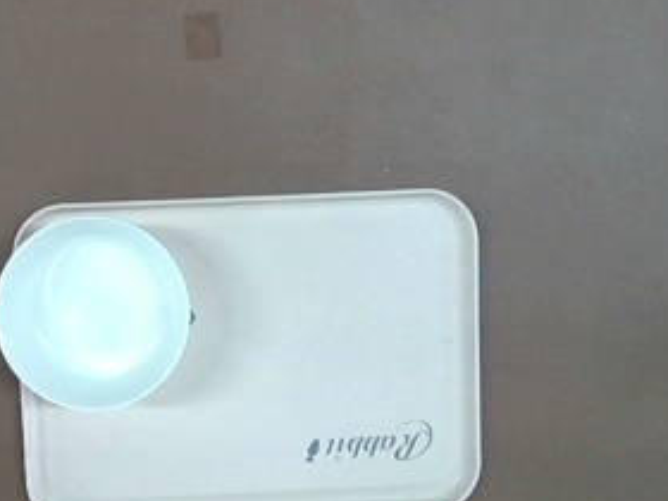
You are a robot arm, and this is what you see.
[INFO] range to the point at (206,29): 0.599 m
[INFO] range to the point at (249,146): 0.608 m
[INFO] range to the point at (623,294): 0.661 m
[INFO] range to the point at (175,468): 0.610 m
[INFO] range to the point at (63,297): 0.573 m
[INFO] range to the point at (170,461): 0.609 m
